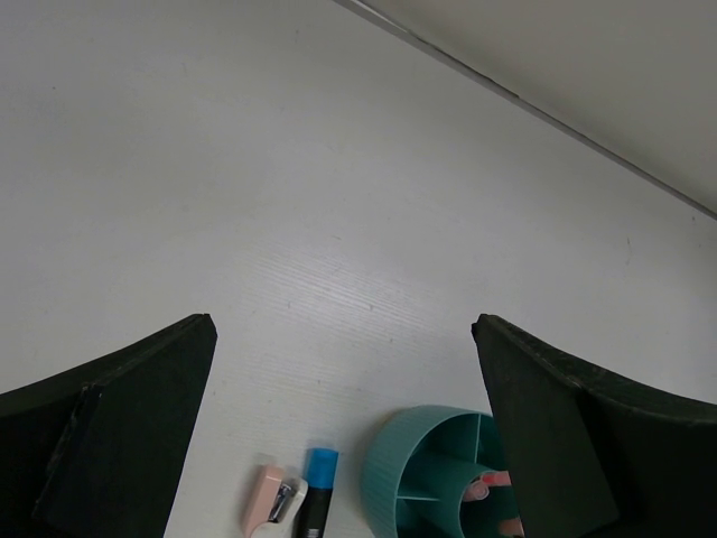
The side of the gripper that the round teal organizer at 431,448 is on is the right.
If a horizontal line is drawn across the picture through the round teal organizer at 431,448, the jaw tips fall above it.
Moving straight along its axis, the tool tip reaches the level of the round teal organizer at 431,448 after 6 cm.
